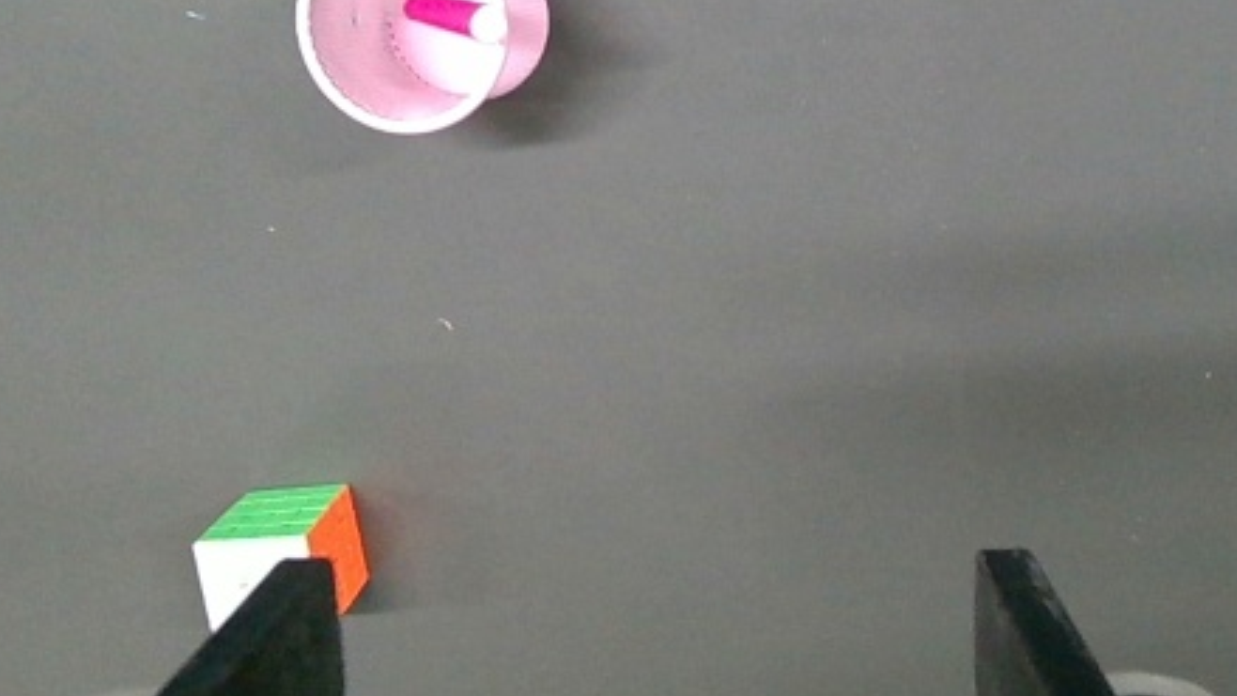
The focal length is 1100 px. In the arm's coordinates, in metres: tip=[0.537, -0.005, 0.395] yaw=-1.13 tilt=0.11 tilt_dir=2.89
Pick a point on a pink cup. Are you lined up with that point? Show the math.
Pink cup: pixel (418, 15)
Spot straight below the gripper: (764, 200)
Error right in the image ≈ -0.160 m
Error up in the image ≈ 0.097 m
Image right, in the arm's axes = (cos(yaw), sin(yaw)) = (cos(-1.13), sin(-1.13)) = (0.427, -0.904)
Image up, in the arm's axes = (-sin(yaw), cos(yaw)) = (0.904, 0.427)
Move = error right × image right + error up × image up = -0.160 × (0.427, -0.904) + 0.097 × (0.904, 0.427) = (0.019, 0.186) m
Goal = tip + move = (0.537, -0.005) + (0.019, 0.186) = (0.556, 0.181) m
Distance to move = √(0.019² + 0.186²) = 0.187 m
Lined up (within 0.02 m)? 0.187 ≥ 0.02, so no
